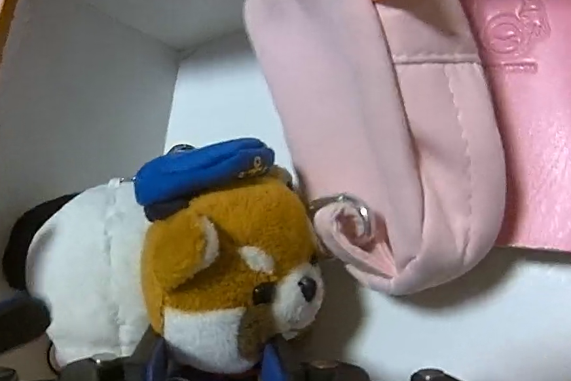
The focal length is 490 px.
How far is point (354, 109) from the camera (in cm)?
12.6
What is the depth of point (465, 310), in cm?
14.1
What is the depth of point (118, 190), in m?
0.18
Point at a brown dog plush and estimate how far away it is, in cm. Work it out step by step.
Location: (229, 269)
Edges: (148, 316), (315, 316)
Size in pixels = 315 − 148 = 167 px
Actual size ≈ 4.5 cm
Distance = focal length × actual size / size in pixels = 490 × 4.5 / 167 = 13.2 cm
